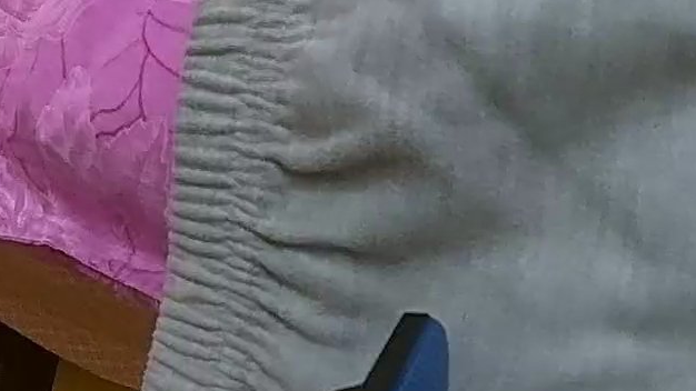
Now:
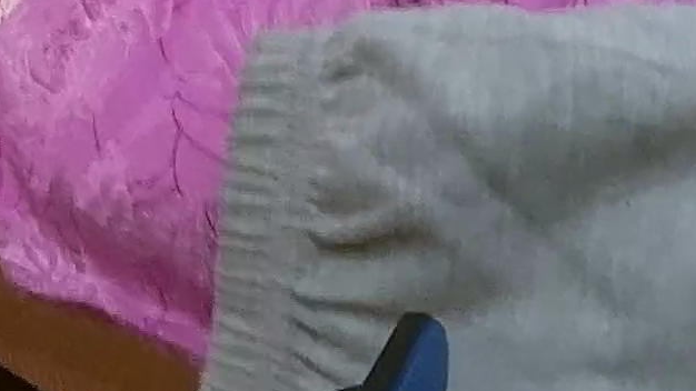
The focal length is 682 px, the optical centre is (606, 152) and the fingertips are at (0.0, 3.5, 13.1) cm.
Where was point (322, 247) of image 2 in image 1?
[292, 175]
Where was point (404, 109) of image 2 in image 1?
[391, 10]
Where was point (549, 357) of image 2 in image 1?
[563, 309]
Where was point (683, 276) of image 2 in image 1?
out of view
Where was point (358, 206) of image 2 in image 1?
[334, 126]
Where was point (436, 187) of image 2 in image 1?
[426, 102]
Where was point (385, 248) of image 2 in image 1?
[365, 176]
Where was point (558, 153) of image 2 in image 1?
[575, 64]
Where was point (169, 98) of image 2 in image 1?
[141, 17]
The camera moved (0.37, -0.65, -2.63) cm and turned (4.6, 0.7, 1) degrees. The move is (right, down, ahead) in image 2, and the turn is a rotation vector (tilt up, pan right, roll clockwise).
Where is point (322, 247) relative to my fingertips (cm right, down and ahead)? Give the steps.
Same point in image 1: (292, 175)
Lens distortion: significant, but it mostly cancels in the depth
Without the rotation = (292, 175) rotated by (-4.6, -0.7, -1) degrees = (281, 236)
Disparity in x = 281 − 322 = -41 px
Pixels from centre = 281 − 606 = -325 px
Depth = (focal length × move right − pixels from centre × move ahead) ÷ disparity = (682 × 0.37 − (-325) × (-2.63)) ÷ (-41) = (252.34 − 854.75) ÷ (-41) = -602.41 ÷ (-41) = 14.7 cm
Right of the camera ≈ -6.5 cm
Down from the camera ≈ 2.2 cm
From the fingertips = (right, down, depth) − fingertips = (-6.5, 2.2, 14.7) − (0.0, 3.5, 13.1) = (-6.5, -1.3, 1.6) cm
Between the fingers? no
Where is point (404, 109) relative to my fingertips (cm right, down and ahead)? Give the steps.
Same point in image 1: (391, 10)
Lens distortion: too large to triangulate
Depth by eye ≈ 15.0 cm
Right of the camera ≈ -4.6 cm
Down from the camera ≈ -1.0 cm
From the fingertips = (right, down, depth) − fingertips = (-4.6, -1.0, 15.0) − (0.0, 3.5, 13.1) = (-4.6, -4.5, 1.9) cm
Between the fingers? no
